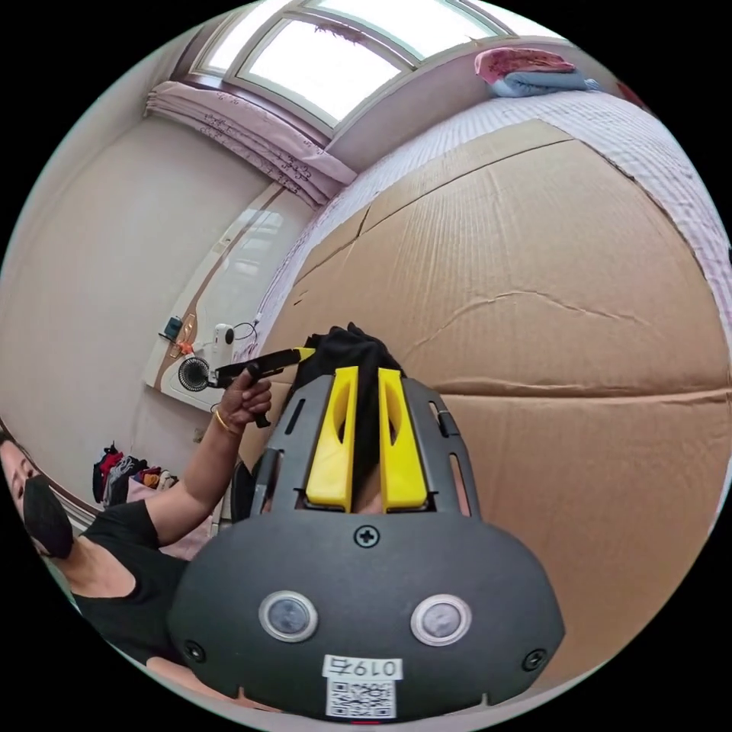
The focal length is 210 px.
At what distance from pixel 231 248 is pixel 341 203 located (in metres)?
1.213

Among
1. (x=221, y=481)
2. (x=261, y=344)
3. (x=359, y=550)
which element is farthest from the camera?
(x=261, y=344)

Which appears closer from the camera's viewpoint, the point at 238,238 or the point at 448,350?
the point at 448,350

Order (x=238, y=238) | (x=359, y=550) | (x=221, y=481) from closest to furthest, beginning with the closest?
(x=359, y=550) → (x=221, y=481) → (x=238, y=238)

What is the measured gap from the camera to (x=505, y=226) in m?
0.277

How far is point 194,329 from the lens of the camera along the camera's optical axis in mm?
1547

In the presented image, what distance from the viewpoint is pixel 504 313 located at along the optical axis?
0.778 feet

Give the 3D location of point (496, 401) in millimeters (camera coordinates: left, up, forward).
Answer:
(-144, -33, 209)

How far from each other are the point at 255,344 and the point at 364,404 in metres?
1.420

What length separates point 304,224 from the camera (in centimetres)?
222.2

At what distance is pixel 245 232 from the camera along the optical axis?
5.998ft

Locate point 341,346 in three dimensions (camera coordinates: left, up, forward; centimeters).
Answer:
(5.1, 5.1, 43.9)

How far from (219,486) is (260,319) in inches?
59.75

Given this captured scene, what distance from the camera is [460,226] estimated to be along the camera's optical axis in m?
0.363

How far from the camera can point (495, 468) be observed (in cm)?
18.1

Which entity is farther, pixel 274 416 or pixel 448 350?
pixel 274 416

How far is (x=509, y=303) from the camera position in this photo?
0.770 feet

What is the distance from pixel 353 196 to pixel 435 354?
1.846 meters

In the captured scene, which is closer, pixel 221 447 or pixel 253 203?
pixel 221 447

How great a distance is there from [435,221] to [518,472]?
0.548 meters

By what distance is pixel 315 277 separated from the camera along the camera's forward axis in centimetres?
99.5

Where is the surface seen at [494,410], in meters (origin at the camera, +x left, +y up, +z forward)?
(-0.141, -0.043, 0.207)

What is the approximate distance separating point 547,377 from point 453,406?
113 millimetres
